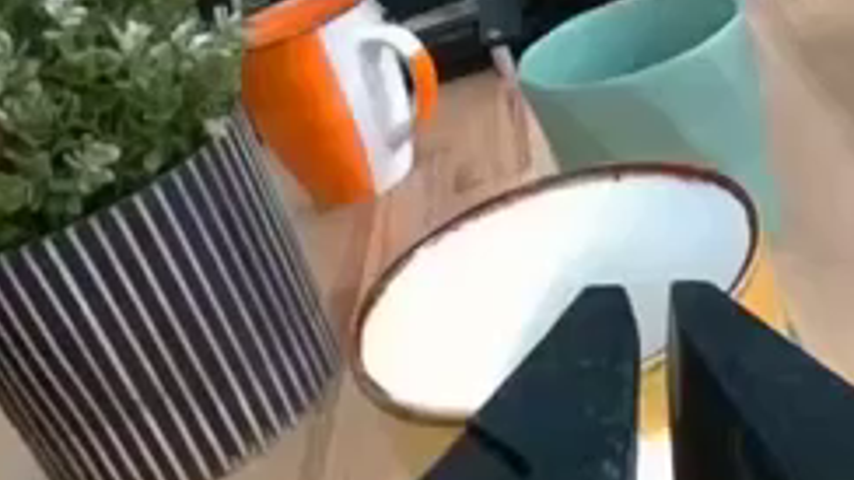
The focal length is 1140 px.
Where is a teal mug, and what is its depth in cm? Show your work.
Position in the image: (642, 82)
Edges: (548, 134), (763, 102)
Apparent size = √((763 - 548)² + (134 - 102)²) = 217 px
Real size ≈ 7.9 cm
Depth = focal length · real size / apparent size = 1140 · 7.9 / 217 = 41.5 cm
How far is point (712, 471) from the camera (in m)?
0.084
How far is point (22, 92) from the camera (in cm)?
35.9
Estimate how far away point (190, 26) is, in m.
0.403
